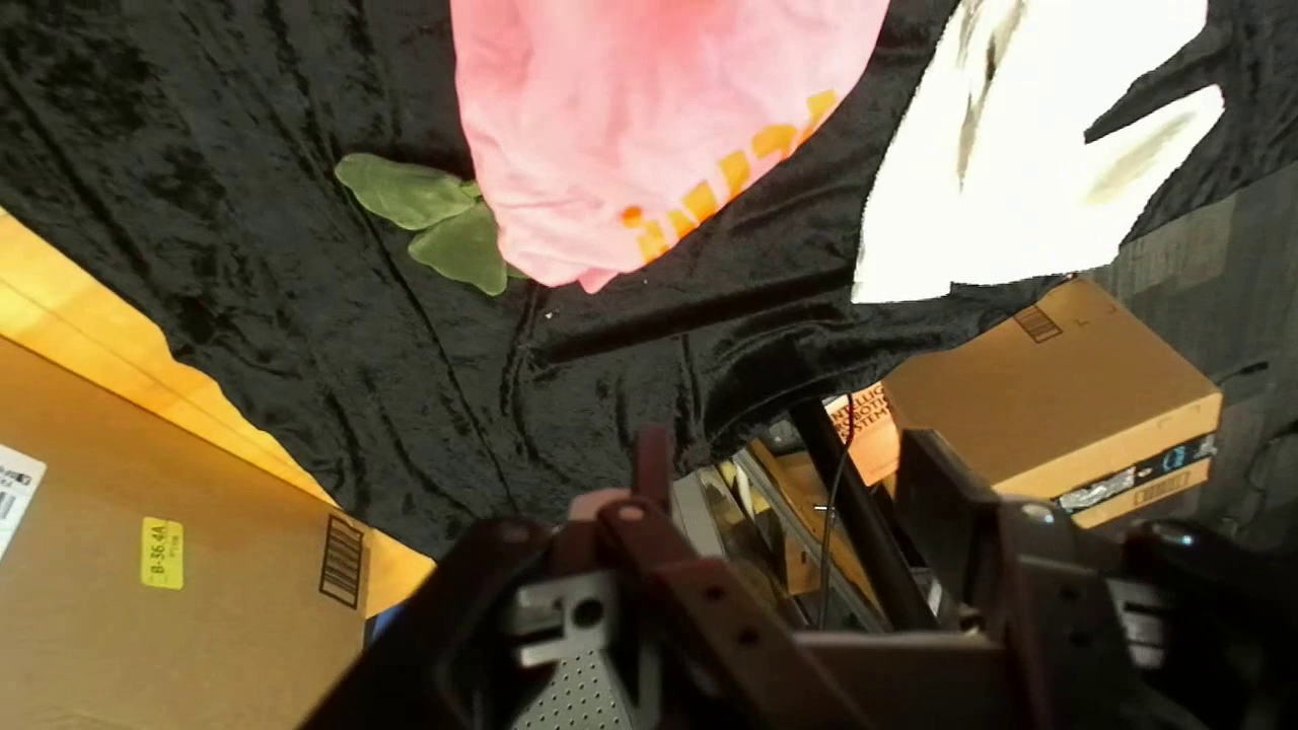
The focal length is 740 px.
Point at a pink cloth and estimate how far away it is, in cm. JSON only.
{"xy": [642, 99], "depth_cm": 37.1}
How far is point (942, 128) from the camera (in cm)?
49.5
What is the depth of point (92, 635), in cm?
41.5
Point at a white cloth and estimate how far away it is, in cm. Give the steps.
Pixel: (1002, 204)
Edge pixels: (887, 151), (1190, 151)
Apparent span = 1190 − 887 = 303 px
True span ≈ 21.0 cm
Distance = focal length × true span ÷ apparent span = 740 × 21.0 ÷ 303 = 51.3 cm
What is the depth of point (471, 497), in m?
0.66
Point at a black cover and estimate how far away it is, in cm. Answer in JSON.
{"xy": [457, 402], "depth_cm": 58.2}
